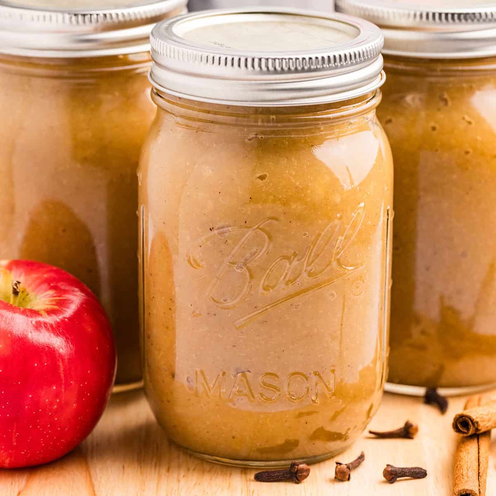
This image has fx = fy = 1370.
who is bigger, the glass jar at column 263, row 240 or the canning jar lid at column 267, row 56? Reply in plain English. The glass jar is the bigger object.
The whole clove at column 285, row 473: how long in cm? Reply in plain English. Somewhere around 1.8 centimetres.
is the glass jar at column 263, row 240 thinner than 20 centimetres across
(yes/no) yes
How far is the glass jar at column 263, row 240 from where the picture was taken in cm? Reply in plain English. Depth: 42.1 centimetres.
